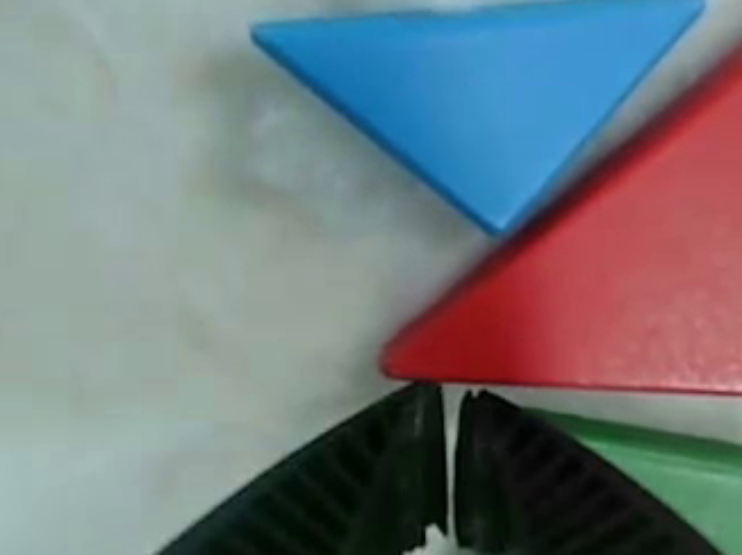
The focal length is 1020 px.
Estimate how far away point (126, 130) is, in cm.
11.6
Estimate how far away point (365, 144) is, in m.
0.12
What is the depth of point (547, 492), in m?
0.11
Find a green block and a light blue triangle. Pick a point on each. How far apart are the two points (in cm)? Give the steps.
Green block: pixel (738, 494), depth ~ 12.7 cm
Light blue triangle: pixel (481, 98), depth ~ 10.9 cm
Gap in the image plane ~ 5.6 cm
Depth gap = 12.7 - 10.9 = 1.8 cm
Straight-line distance = sqrt(gap in the image plane**2 + depth gap**2) = sqrt(5.6**2 + 1.8**2) = 5.9 cm
